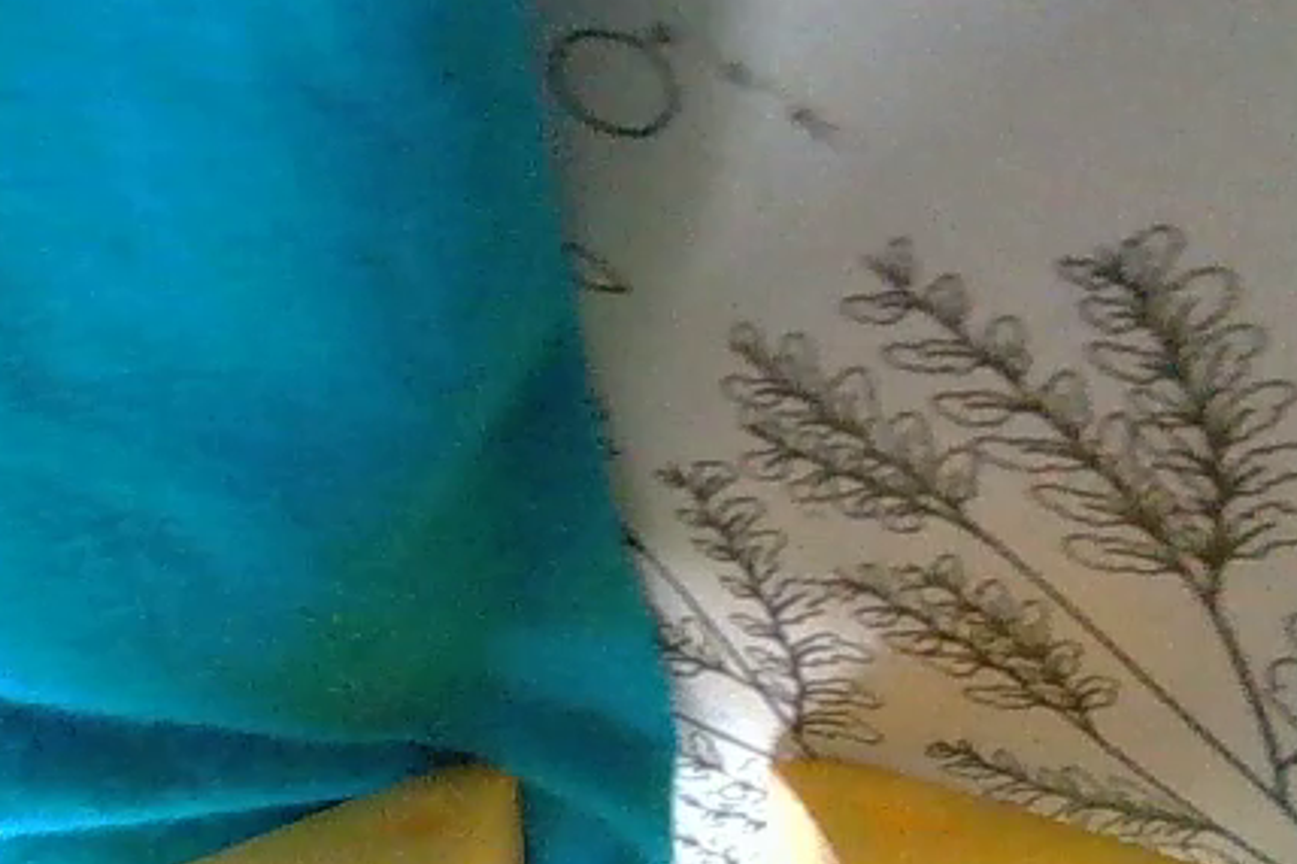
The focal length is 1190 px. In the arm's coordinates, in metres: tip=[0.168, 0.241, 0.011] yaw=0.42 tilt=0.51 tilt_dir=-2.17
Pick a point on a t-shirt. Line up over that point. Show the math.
T-shirt: pixel (92, 241)
Going straight down, the gripper lands at: (657, 813)
Error right in the image ≈ -0.030 m
Error up in the image ≈ 0.052 m
Image right, in the arm's axes = (cos(yaw), sin(yaw)) = (cos(0.42), sin(0.42)) = (0.913, 0.408)
Image up, in the arm's axes = (-sin(yaw), cos(yaw)) = (-0.408, 0.913)
Move = error right × image right + error up × image up = -0.030 × (0.913, 0.408) + 0.052 × (-0.408, 0.913) = (-0.049, 0.035) m
Goal = tip + move = (0.168, 0.241) + (-0.049, 0.035) = (0.119, 0.276) m
Length of the move = √((-0.049)² + 0.035²) = 0.060 m
Lined up already (within 0.02 m)? 0.060 ≥ 0.02, so no
